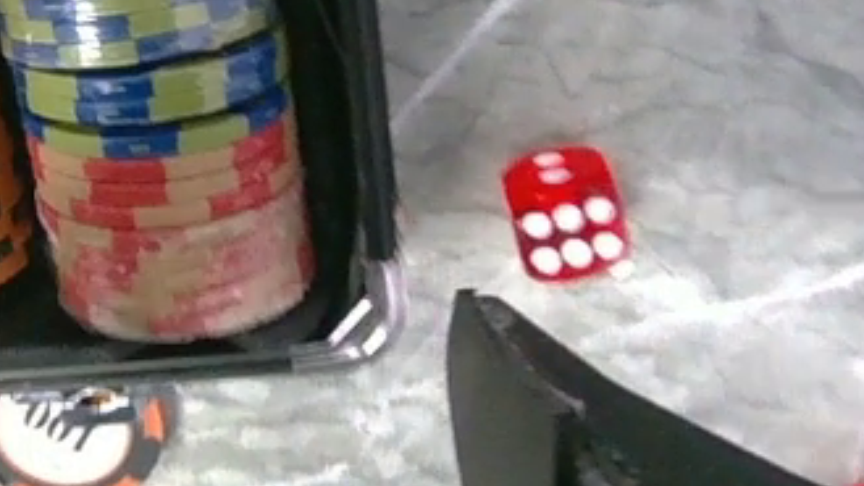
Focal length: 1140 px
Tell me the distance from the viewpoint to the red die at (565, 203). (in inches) 7.2 in
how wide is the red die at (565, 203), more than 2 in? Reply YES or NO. NO
